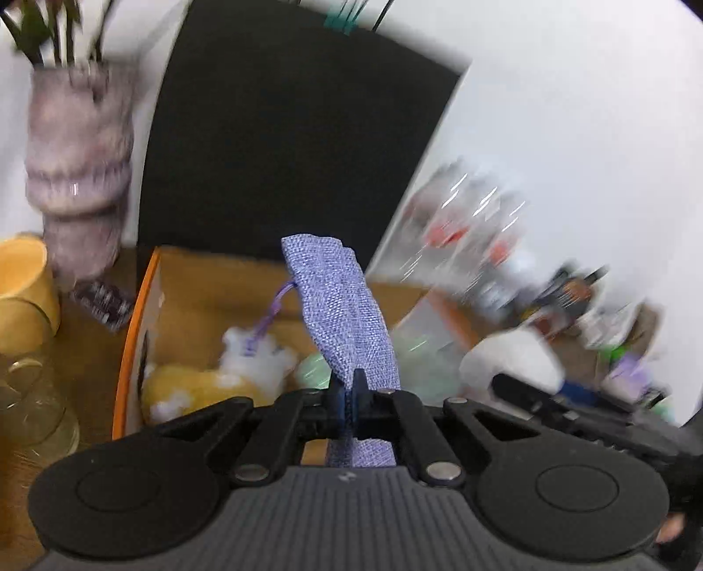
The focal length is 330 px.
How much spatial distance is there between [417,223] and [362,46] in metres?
0.266

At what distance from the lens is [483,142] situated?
409 millimetres

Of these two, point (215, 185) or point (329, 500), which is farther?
point (215, 185)

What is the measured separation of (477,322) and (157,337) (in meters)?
0.484

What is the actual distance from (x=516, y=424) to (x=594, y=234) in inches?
29.76

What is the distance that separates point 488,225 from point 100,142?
20.30 inches

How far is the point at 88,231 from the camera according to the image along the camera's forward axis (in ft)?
0.846

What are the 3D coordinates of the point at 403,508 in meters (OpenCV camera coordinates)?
(0.009, 0.037, 0.048)

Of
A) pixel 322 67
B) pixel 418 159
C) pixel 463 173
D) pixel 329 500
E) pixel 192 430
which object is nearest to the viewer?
pixel 329 500

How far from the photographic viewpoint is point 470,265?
52.5cm

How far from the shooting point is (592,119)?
402 mm

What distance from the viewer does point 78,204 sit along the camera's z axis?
221mm

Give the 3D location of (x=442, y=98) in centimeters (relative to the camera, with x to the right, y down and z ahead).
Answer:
(8.5, -18.2, 25.5)

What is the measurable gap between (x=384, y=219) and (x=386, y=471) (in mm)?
295

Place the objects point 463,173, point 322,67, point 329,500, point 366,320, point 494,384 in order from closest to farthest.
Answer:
point 329,500 → point 366,320 → point 494,384 → point 322,67 → point 463,173

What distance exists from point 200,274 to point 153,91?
0.217 metres

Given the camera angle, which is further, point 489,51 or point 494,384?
point 489,51

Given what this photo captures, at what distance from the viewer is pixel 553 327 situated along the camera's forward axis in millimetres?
488

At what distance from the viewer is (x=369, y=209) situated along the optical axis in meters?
0.319

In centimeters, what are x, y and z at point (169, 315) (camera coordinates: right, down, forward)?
(-18.5, 1.9, 30.1)

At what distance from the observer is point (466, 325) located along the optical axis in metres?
0.517

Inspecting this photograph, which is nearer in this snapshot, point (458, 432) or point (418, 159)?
point (458, 432)

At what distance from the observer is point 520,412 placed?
0.536 ft
